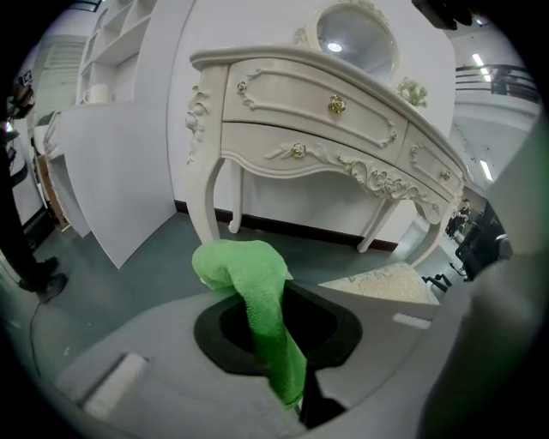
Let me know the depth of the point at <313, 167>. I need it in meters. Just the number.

0.249

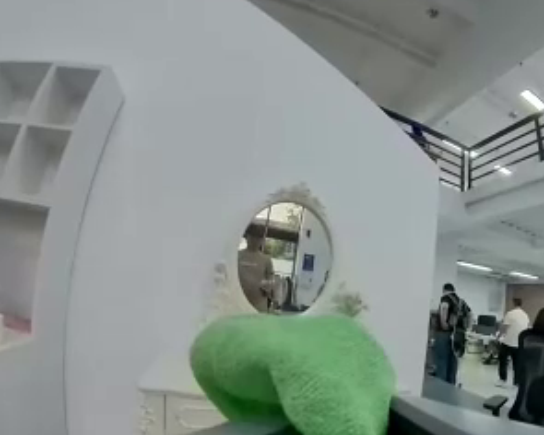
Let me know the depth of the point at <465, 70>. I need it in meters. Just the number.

3.992

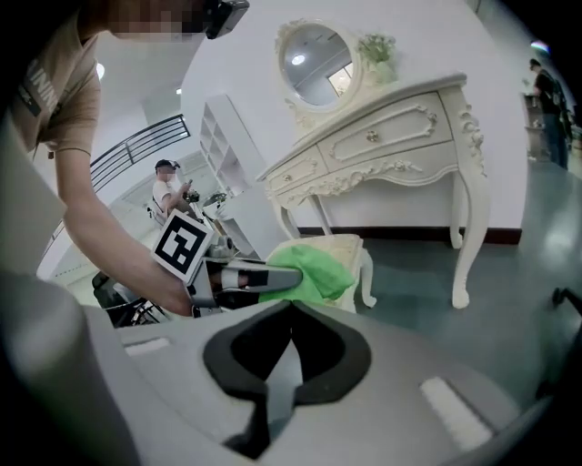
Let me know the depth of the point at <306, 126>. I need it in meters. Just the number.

0.796

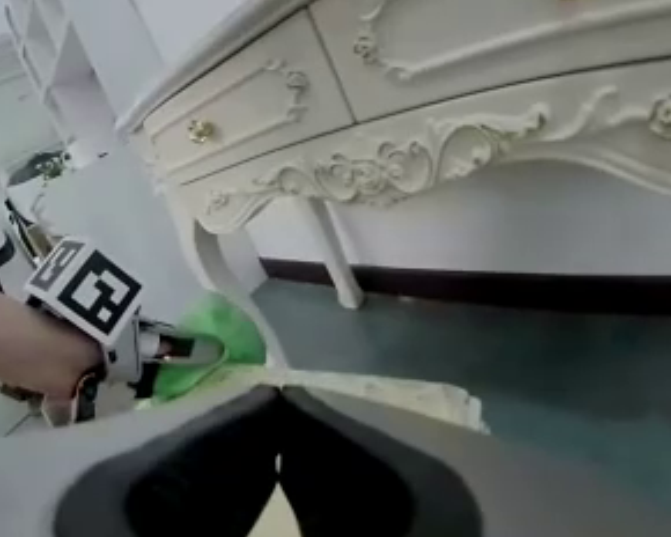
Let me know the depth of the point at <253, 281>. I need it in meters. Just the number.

1.485

